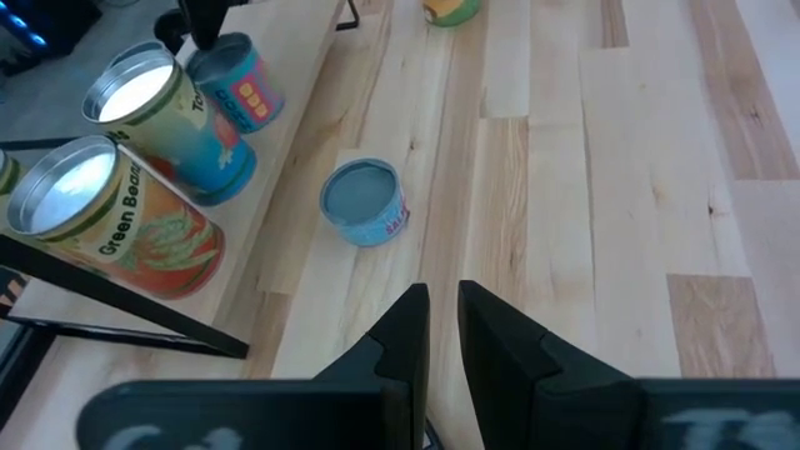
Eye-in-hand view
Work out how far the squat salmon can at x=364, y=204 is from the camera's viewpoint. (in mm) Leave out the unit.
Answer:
324
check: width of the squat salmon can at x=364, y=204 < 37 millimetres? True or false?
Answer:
false
